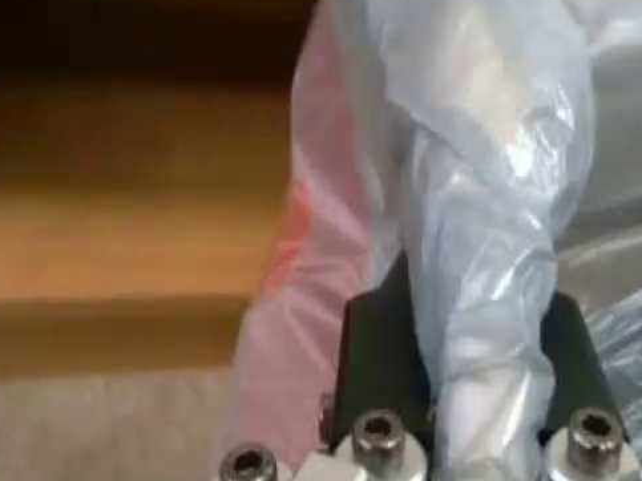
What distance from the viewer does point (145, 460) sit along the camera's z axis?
1.397 ft

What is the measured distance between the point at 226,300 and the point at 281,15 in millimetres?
301

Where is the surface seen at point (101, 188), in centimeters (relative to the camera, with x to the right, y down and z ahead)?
(-14.8, -2.7, 47.0)

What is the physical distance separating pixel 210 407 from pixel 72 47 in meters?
0.268

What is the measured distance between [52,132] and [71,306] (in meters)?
0.131

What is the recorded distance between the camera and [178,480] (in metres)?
0.421

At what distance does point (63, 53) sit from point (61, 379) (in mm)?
216

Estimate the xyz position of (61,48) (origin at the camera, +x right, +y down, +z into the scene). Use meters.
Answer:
(-0.208, -0.117, 0.564)

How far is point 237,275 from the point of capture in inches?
17.26

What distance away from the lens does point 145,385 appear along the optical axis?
1.497 feet

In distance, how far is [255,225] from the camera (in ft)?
1.541

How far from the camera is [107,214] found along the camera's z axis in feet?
1.496

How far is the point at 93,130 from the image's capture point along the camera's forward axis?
507 millimetres

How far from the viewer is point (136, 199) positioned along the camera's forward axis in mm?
468

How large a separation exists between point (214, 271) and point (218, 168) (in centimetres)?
8.7

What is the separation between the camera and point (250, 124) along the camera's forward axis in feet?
1.781

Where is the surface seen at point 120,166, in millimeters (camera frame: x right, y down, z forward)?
(-140, -39, 487)
